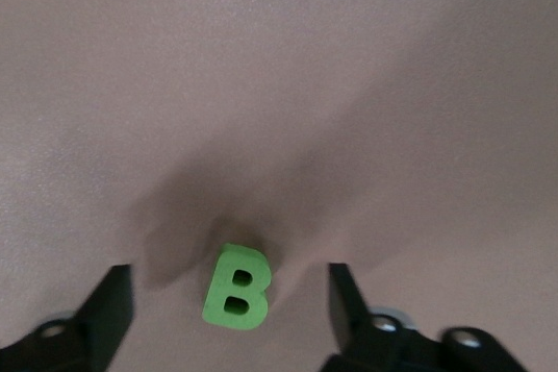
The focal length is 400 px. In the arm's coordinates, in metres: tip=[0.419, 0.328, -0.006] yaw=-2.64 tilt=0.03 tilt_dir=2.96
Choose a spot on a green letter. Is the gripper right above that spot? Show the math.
Green letter: at (236, 304)
Spot straight below the gripper: (229, 276)
Error right in the image ≈ 0.003 m
Error up in the image ≈ -0.012 m
Image right, in the arm's axes = (cos(yaw), sin(yaw)) = (cos(-2.64), sin(-2.64)) = (-0.877, -0.481)
Image up, in the arm's axes = (-sin(yaw), cos(yaw)) = (0.481, -0.877)
Move = error right · image right + error up · image up = 0.003 · (-0.877, -0.481) + (-0.012) · (0.481, -0.877) = (-0.008, 0.009) m
New position = tip + move = (0.419, 0.328) + (-0.008, 0.009) = (0.411, 0.337) m
Distance to move = √((-0.008)² + 0.009²) = 0.012 m
Lined up (within 0.02 m)? 0.012 < 0.02, so yes
